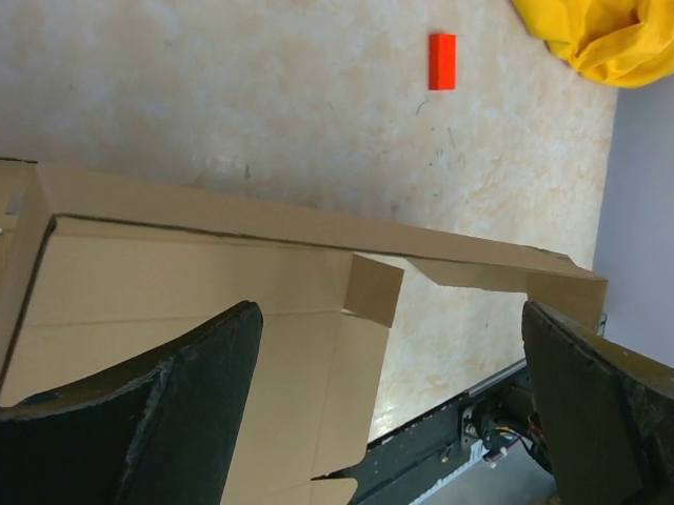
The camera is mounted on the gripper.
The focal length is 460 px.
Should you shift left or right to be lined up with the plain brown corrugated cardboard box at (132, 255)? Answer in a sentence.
For alignment with the plain brown corrugated cardboard box at (132, 255), the direction of travel is left.
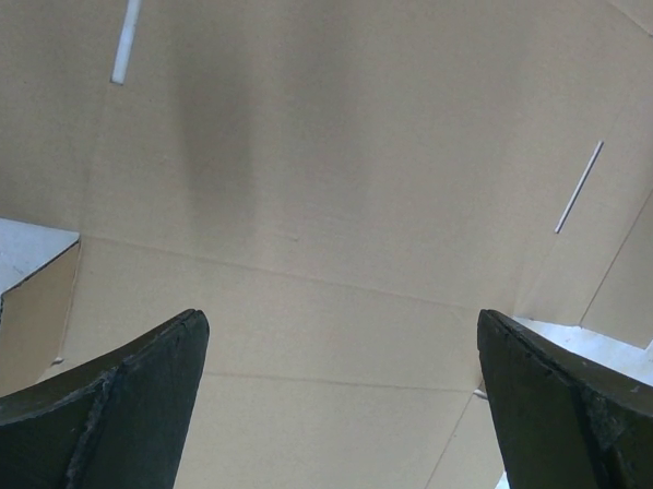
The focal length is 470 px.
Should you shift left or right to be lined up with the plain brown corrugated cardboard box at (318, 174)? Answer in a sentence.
For alignment with the plain brown corrugated cardboard box at (318, 174), the direction of travel is left.
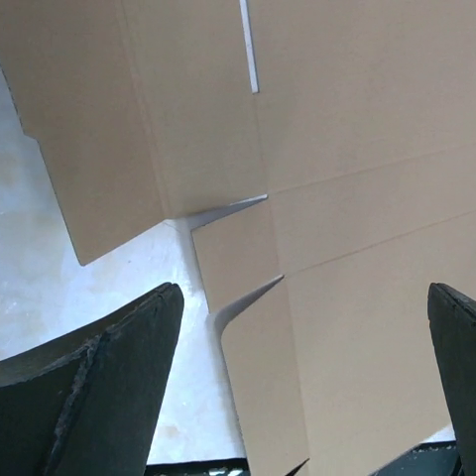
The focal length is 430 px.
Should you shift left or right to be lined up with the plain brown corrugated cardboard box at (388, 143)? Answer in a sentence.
For alignment with the plain brown corrugated cardboard box at (388, 143), the direction of travel is right.
